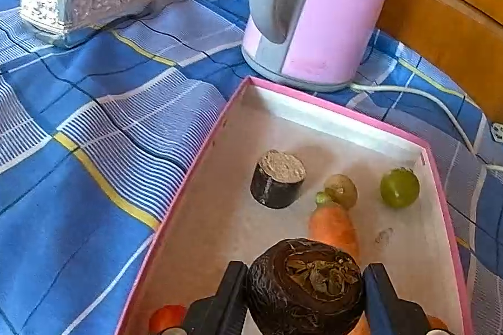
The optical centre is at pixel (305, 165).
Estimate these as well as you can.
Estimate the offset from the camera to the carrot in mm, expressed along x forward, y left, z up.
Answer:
(202, -19, -30)
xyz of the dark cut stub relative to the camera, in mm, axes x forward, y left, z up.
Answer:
(220, 16, 1)
